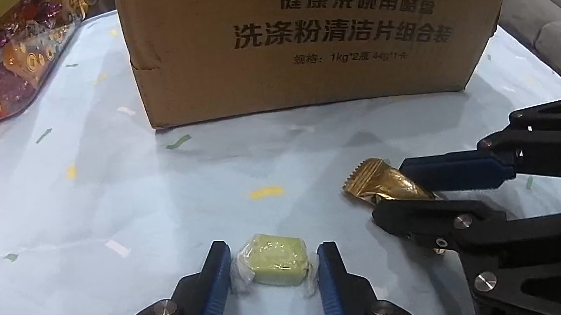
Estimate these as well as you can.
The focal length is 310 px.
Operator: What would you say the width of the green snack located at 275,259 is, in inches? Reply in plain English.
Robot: The green snack located at 275,259 measures 0.8 inches across.
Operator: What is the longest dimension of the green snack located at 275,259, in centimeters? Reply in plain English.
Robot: The estimated length of the green snack located at 275,259 is 2.7 centimeters.
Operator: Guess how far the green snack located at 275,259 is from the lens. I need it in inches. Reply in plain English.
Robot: The green snack located at 275,259 is at a depth of 4.5 inches.
